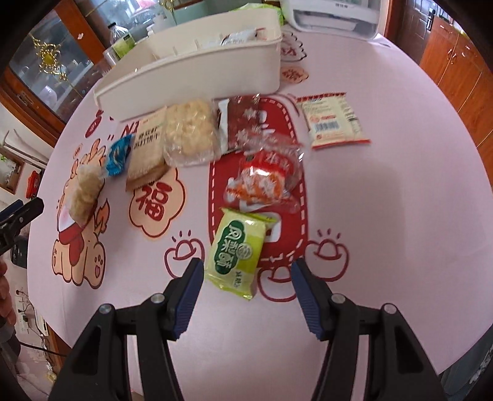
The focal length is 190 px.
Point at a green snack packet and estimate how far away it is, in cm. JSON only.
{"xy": [235, 250], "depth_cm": 15.0}
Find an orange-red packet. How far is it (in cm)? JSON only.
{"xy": [262, 182], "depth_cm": 15.2}
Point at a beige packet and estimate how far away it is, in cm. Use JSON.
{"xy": [146, 148], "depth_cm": 21.0}
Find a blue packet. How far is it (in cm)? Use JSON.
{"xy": [117, 155], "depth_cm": 20.7}
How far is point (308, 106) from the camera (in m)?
0.19
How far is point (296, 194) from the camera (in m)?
0.17
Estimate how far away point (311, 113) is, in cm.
18.5
